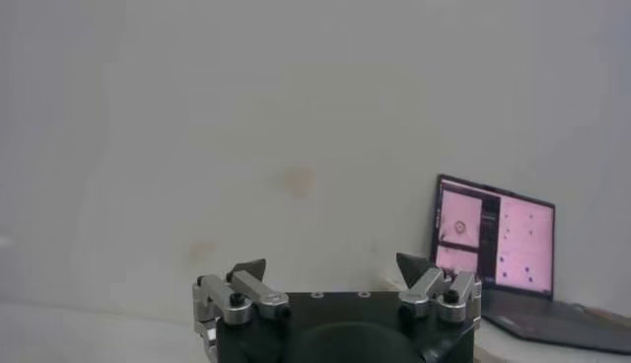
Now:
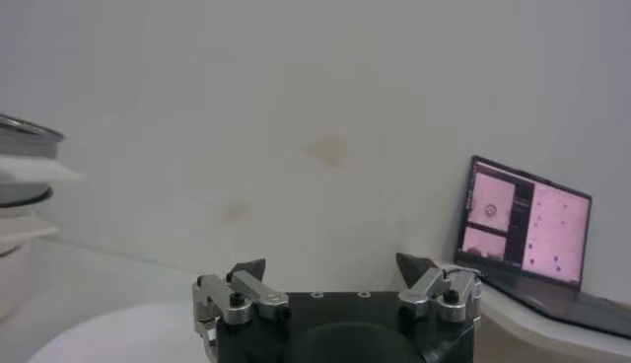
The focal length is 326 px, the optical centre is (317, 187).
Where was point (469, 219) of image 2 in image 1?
[440, 238]
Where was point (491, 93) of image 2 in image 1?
[450, 111]
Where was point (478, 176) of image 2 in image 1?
[445, 194]
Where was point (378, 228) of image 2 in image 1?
[349, 254]
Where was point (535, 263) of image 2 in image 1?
[508, 276]
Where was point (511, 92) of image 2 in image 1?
[469, 109]
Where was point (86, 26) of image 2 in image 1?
[28, 67]
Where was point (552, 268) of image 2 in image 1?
[524, 280]
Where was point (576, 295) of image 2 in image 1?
[549, 306]
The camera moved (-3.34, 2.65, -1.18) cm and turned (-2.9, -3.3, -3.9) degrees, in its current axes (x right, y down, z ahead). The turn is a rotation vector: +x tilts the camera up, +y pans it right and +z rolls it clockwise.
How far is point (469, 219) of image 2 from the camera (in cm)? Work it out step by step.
Match in image 1: (440, 238)
Lens distortion: small
With the camera's turn undone = (440, 238) rotated by (2.9, 3.3, 3.9) degrees = (458, 231)
Shift in y = 231 - 219 = 12 px
Pixels from centre = 231 - 187 = 44 px
Depth = (focal length * move down - pixels from centre * move ahead) / shift = (326 * 2.65 - 44 * (-1.18)) / 12 = (863.9 - (-51.92)) / 12 = 915.82 / 12 = 76.3 cm
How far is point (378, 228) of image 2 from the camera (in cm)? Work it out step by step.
Match in image 1: (349, 254)
Lens distortion: small
With the camera's turn undone = (349, 254) rotated by (2.9, 3.3, 3.9) degrees = (364, 240)
Shift in x = 364 - 378 = -14 px
Pixels from centre = 364 - 317 = 47 px
Depth = (focal length * move right - pixels from centre * move ahead) / shift = (326 * (-3.34) - 47 * (-1.18)) / (-14) = (-1088.84 - (-55.46)) / (-14) = -1033.38 / (-14) = 73.8 cm
